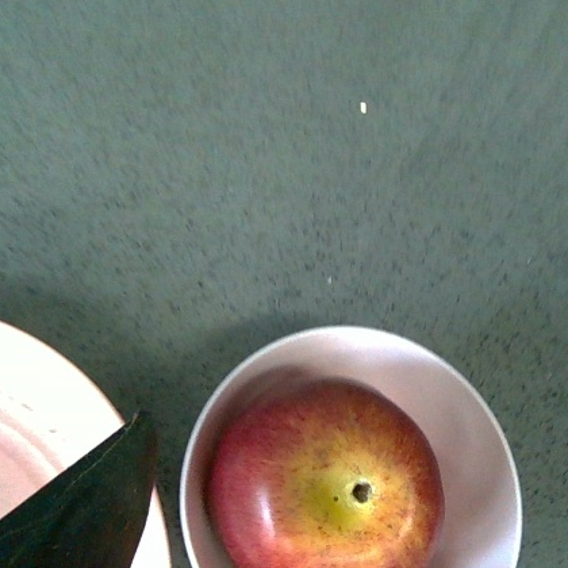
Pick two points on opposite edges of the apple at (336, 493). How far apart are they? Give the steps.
Physical span ≈ 7.0 cm
Endpoints: (226, 549), (431, 447)
Span in pixels = √((431 − 226)² + (549 − 447)²) = 229 px
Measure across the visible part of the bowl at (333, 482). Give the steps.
Physical span ≈ 11.5 cm
Endpoints: (181, 482), (518, 482)
Span in pixels = 518 − 181 = 337 px
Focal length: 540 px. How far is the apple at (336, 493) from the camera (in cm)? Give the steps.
Distance = focal length × physical span / span in pixels = 540 × 7.0 / 229 = 16.5 cm
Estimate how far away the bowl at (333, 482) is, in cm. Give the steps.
Distance = focal length × physical span / span in pixels = 540 × 11.5 / 337 = 18.4 cm
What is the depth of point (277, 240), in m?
0.276
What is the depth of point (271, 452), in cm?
15.9
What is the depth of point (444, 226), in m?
0.300
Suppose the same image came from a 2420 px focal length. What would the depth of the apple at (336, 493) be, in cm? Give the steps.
Distance = focal length × physical span / span in pixels = 2420 × 7.0 / 229 = 74.0 cm
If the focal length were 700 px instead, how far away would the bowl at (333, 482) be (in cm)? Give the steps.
Distance = focal length × physical span / span in pixels = 700 × 11.5 / 337 = 23.9 cm
